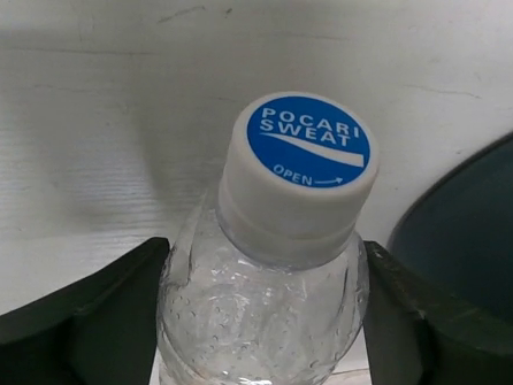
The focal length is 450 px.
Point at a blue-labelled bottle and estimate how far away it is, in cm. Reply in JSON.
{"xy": [266, 284], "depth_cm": 11.2}
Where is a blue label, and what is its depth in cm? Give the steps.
Pixel: (312, 144)
Opposite edges: (247, 124), (369, 159)
Apparent span = sqrt((369 - 247)**2 + (159 - 124)**2) = 127 px
True span ~ 2.7 cm
Depth = focal length * true span / apparent span = 450 * 2.7 / 127 = 9.6 cm
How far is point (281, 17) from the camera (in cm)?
10.1
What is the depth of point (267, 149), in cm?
9.3
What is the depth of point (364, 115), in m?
0.131
